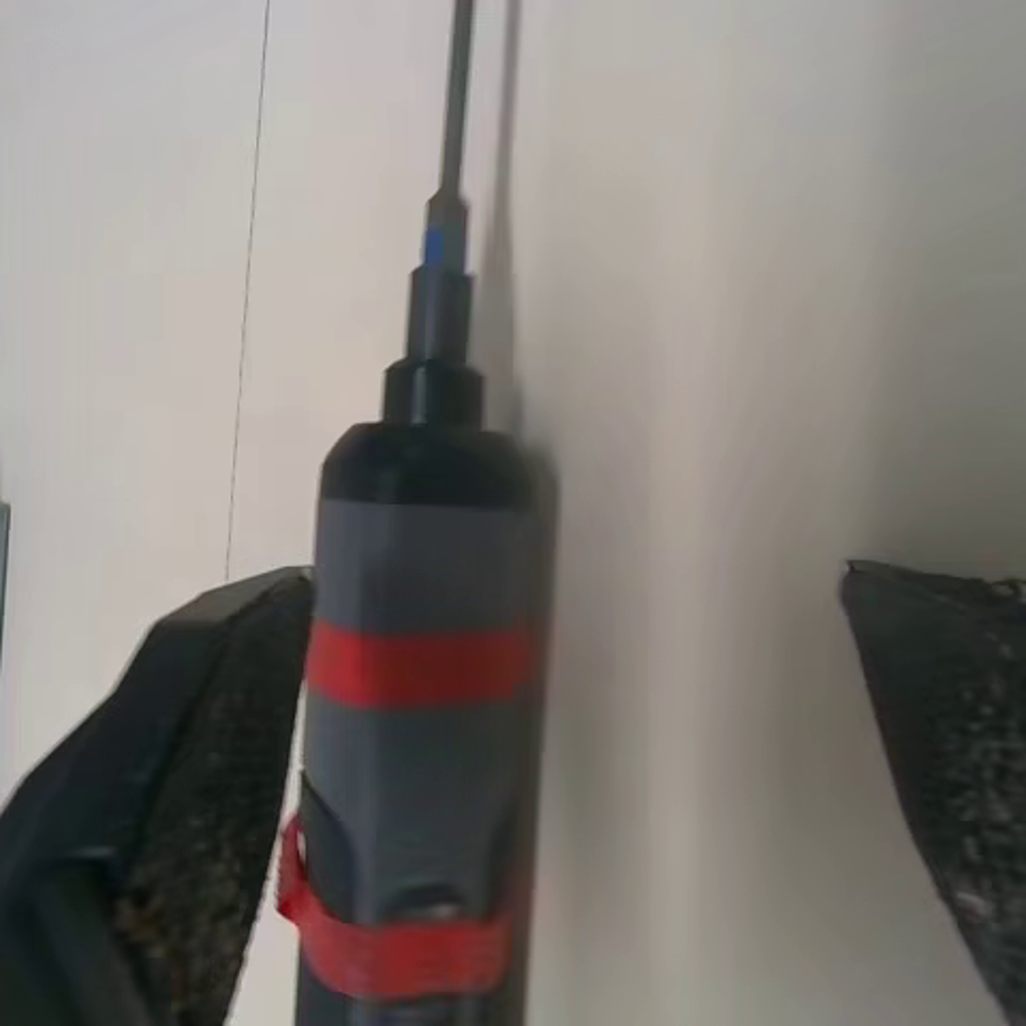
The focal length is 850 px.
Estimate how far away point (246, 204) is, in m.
0.191
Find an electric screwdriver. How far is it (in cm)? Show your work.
Position in the image: (417, 727)
Endpoints: (316, 508), (555, 525)
Apparent size = sqrt((555 - 316)^2 + (525 - 508)^2) = 240 px
Real size ≈ 3.6 cm
Depth = focal length * real size / apparent size = 850 * 3.6 / 240 = 12.8 cm
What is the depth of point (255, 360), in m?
0.186
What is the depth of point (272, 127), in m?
0.186
